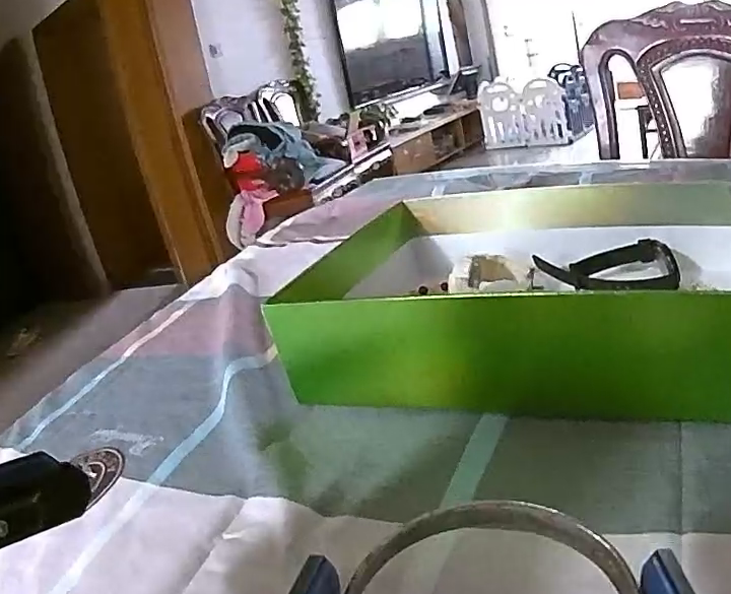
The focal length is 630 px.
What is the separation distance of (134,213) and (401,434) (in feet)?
12.79

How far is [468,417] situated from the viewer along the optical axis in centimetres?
34.0

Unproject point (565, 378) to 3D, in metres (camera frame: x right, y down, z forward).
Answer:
(0.101, 0.040, 0.303)

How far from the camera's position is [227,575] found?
275mm

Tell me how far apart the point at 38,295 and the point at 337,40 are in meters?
2.98

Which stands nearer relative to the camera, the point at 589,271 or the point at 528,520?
the point at 528,520

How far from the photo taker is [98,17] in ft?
10.91

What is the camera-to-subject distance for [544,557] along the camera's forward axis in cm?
22.0

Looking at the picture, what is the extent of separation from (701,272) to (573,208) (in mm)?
110

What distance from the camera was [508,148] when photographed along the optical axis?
196.01 inches

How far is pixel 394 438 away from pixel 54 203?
4.49m

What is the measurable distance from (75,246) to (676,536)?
4.59 meters

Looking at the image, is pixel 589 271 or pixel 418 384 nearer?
pixel 418 384

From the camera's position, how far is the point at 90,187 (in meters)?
3.98

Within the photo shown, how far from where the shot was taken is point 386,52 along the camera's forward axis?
483.8 cm

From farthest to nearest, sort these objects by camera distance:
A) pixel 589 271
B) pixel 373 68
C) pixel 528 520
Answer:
pixel 373 68 > pixel 589 271 > pixel 528 520

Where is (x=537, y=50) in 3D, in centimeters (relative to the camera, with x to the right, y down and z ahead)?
(153.0, -243.8, 557.6)

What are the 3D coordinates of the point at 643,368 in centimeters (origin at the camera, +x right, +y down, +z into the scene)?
(13.3, 3.2, 27.9)

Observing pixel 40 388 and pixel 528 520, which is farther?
pixel 40 388

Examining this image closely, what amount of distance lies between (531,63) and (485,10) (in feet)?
2.31

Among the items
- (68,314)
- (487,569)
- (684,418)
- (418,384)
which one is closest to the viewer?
(487,569)

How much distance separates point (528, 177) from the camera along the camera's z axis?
0.80m

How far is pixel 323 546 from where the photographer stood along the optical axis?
0.907ft
